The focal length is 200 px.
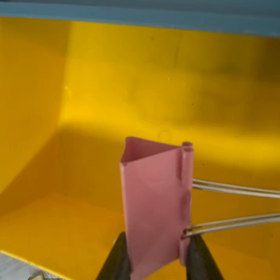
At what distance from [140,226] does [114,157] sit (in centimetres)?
9.1

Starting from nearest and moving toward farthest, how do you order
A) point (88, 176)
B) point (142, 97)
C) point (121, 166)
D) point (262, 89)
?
1. point (121, 166)
2. point (262, 89)
3. point (142, 97)
4. point (88, 176)

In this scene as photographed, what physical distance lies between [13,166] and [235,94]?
0.158 metres

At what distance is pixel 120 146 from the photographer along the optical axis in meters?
0.167

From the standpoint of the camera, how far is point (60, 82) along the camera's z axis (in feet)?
0.562

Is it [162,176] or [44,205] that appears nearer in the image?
[162,176]

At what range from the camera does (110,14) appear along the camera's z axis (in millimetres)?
83

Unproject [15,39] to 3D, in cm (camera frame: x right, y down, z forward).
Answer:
(-7.4, -5.7, 12.9)

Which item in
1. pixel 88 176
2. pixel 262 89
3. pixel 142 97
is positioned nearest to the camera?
pixel 262 89

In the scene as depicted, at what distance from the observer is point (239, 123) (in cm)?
13.7

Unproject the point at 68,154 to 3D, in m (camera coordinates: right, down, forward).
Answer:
(-0.060, 0.011, 0.182)

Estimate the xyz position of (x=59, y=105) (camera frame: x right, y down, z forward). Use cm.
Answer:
(-6.5, -2.7, 17.6)

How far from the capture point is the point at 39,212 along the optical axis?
0.161 m

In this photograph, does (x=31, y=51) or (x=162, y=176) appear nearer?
(x=162, y=176)

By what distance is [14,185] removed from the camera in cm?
15.3

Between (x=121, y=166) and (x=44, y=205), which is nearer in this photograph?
(x=121, y=166)

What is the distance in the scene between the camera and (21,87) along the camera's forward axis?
14.1cm

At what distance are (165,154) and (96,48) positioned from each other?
12.1cm

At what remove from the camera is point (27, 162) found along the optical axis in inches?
6.23

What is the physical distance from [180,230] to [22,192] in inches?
4.91

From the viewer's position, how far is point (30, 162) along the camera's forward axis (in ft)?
0.530

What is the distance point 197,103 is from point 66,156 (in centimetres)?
11.7

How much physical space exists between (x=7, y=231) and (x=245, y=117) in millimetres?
168
